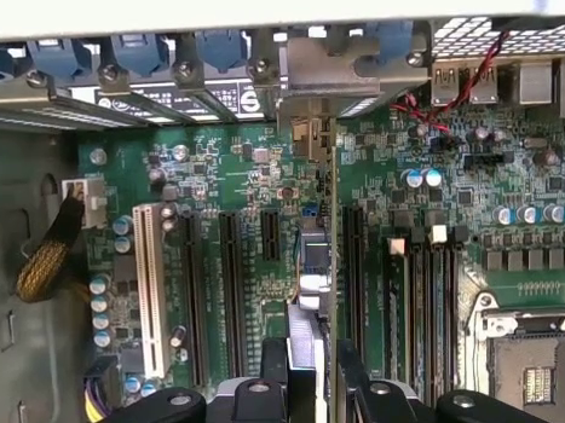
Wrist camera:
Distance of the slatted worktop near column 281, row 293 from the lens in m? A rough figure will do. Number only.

Not found

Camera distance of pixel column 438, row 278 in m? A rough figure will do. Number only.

0.24

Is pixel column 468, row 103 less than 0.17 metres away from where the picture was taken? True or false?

False

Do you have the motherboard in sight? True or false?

True

